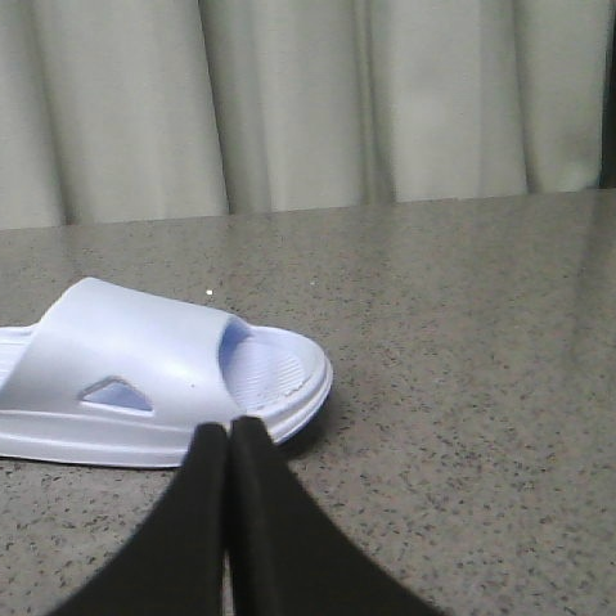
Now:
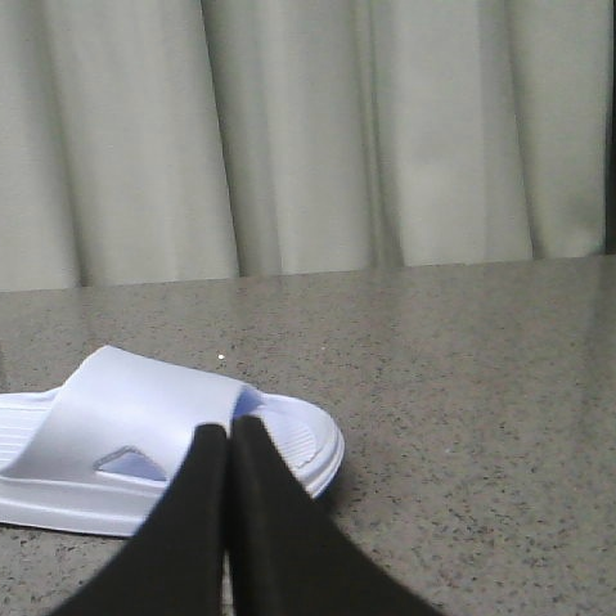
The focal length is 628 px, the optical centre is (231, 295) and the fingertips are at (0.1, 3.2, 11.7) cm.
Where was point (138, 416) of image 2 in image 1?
[123, 347]
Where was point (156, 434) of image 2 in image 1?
[143, 364]
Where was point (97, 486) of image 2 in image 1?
[81, 417]
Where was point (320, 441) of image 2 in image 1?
[308, 370]
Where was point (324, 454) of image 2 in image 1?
[313, 382]
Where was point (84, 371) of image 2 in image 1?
[64, 302]
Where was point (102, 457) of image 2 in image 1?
[86, 387]
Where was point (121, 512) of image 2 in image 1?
[107, 441]
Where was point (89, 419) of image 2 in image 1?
[72, 351]
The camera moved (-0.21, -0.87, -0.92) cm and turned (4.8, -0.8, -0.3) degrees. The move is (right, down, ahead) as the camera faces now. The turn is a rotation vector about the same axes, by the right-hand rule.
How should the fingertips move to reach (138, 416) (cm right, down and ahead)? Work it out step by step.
Same point in image 1: (123, 347)
Lens distortion: small
Corrected for the turn = (123, 347) rotated by (-4.8, 0.8, 0.3) degrees = (131, 400)
Disparity in y = 400 - 416 = -16 px
Pixels from centre = 400 - 295 = 105 px
Depth = (focal length * move down - pixels from centre * move ahead) / disparity = (628 * (-0.87) - 105 * (-0.92)) / (-16) = (-546.36 - (-96.6)) / (-16) = -449.76 / (-16) = 28.1 cm
Right of the camera = (x - centre x) * depth / focal length = (138 - 231) * 28.1 / 628 = -4.2 cm
Down from the camera = (y - centre y) * depth / focal length = (416 - 295) * 28.1 / 628 = 5.4 cm
Offset = (right, down, depth) - fingertips = (-4.2, 5.4, 28.1) - (0.1, 3.2, 11.7) = (-4.3, 2.2, 16.4) cm
If I closed now, would that point be between the fingertips? no
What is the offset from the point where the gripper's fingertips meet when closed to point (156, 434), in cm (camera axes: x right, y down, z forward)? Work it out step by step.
Same point in image 1: (143, 364)
Lens distortion: small, but there's too little parallax to triangulate reliably
Depth by eye: about 26.6 cm
Right of the camera = (x - centre x) * depth / focal length = (156 - 231) * 26.6 / 628 = -3.2 cm
Down from the camera = (y - centre y) * depth / focal length = (434 - 295) * 26.6 / 628 = 5.9 cm
Offset = (right, down, depth) - fingertips = (-3.2, 5.9, 26.6) - (0.1, 3.2, 11.7) = (-3.3, 2.7, 14.9) cm
If I closed now, would that point be between the fingertips? no
